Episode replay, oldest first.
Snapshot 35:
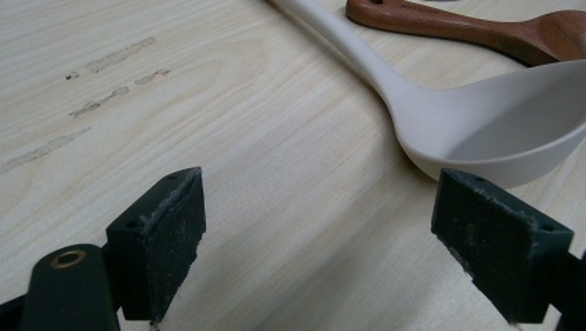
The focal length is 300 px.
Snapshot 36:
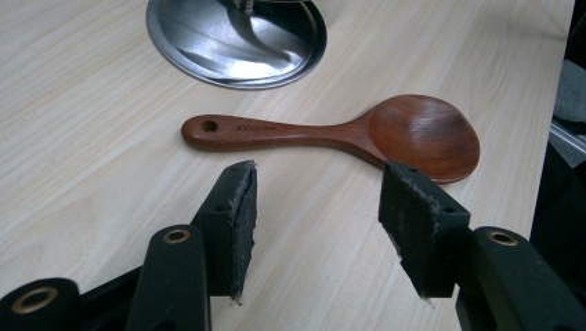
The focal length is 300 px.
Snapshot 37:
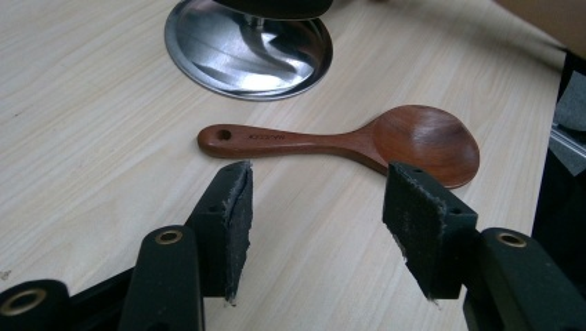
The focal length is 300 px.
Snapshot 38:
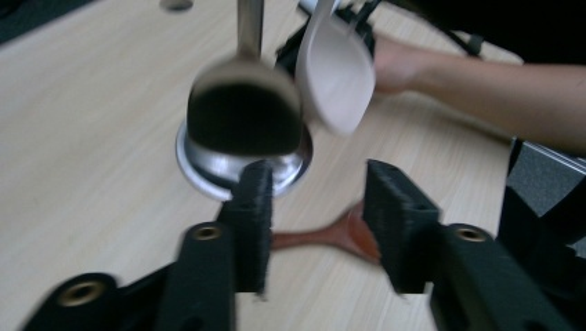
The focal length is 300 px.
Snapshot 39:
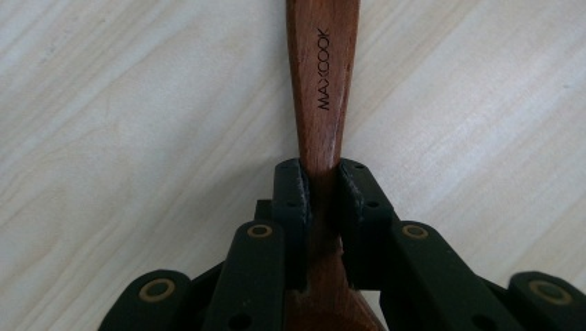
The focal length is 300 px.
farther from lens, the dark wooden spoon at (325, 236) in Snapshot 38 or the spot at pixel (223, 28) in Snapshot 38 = The spot at pixel (223, 28) in Snapshot 38.
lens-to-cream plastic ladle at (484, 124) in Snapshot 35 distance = 0.156 m.
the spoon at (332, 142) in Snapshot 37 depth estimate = 0.215 m.
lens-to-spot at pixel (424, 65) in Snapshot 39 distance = 0.109 m.
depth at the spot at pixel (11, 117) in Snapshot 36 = 0.179 m.
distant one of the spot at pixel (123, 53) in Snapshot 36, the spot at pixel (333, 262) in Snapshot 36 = The spot at pixel (123, 53) in Snapshot 36.
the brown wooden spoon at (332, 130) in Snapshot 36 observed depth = 0.205 m.
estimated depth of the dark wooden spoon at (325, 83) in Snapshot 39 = 0.084 m.
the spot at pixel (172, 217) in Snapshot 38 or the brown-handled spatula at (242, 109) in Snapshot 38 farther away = The spot at pixel (172, 217) in Snapshot 38.
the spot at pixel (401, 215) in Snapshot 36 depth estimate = 0.090 m.
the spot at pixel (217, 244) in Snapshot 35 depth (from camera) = 0.121 m.
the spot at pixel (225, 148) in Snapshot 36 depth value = 0.191 m.
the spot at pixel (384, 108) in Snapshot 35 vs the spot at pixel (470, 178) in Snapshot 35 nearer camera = The spot at pixel (470, 178) in Snapshot 35.
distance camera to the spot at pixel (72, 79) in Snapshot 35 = 0.152 m.
